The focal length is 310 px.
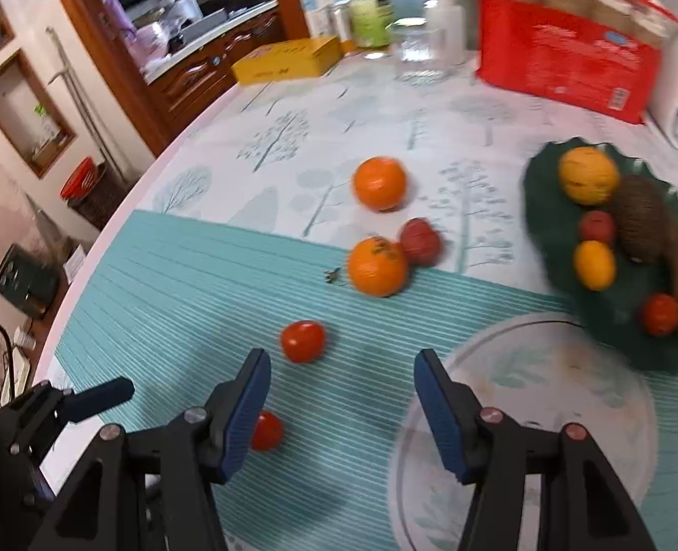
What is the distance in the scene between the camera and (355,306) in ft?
0.700

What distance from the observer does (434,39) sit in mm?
305

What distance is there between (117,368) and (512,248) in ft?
1.183

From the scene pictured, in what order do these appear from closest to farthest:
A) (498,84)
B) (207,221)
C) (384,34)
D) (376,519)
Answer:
(376,519)
(207,221)
(498,84)
(384,34)

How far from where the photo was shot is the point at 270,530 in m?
0.142

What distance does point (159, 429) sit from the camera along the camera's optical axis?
71 mm

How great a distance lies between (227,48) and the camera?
1.187 metres

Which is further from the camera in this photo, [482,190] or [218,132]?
[218,132]

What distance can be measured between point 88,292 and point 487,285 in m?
0.428

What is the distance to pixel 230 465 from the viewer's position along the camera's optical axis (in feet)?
0.220

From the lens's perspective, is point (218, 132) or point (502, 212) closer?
point (502, 212)

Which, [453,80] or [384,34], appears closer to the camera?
[453,80]

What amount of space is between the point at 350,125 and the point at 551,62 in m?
0.289

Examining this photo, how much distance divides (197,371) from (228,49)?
1.647 meters

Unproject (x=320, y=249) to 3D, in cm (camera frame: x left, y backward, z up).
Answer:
(1.5, -24.5, 2.1)

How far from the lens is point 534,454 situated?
0.061 meters

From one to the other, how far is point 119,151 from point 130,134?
0.137 m

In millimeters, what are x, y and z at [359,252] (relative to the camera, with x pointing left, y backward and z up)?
(-13, -197, 15)

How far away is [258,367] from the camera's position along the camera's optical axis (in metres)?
0.104

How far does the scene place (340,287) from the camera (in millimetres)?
223

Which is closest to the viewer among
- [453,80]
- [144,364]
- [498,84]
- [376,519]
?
[376,519]

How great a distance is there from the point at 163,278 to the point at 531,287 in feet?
1.054

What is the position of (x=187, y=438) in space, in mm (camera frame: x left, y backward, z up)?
(40, -65, -43)
